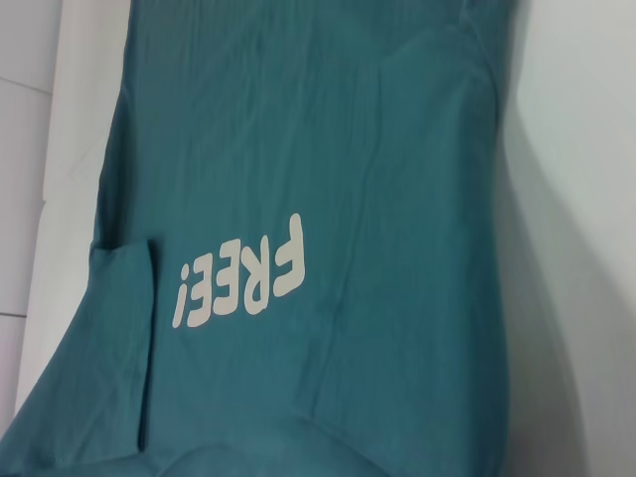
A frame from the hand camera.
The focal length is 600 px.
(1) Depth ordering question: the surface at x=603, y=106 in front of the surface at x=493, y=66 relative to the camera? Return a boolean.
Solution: True
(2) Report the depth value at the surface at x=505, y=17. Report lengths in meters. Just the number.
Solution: 0.269
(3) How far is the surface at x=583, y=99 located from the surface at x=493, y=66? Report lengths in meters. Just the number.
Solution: 0.049
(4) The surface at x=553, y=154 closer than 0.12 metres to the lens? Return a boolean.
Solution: False
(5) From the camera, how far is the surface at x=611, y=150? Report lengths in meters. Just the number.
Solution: 0.219
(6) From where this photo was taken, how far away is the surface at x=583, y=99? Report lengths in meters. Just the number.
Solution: 0.231
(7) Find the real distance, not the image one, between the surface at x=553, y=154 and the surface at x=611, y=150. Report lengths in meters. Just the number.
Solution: 0.023
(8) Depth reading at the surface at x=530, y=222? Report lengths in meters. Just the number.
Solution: 0.241
